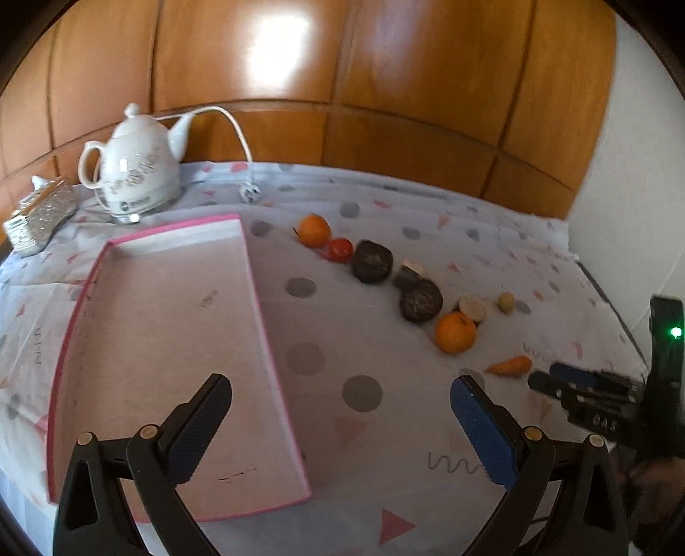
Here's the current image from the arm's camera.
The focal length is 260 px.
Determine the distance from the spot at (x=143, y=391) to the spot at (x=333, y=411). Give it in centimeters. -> 14.6 centimeters
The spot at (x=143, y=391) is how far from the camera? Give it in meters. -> 0.148 meters
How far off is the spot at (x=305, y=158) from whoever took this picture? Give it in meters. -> 0.467 meters
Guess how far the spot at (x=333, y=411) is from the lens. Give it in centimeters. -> 17.2 centimeters
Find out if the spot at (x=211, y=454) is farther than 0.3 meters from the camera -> no
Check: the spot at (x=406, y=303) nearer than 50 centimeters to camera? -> yes
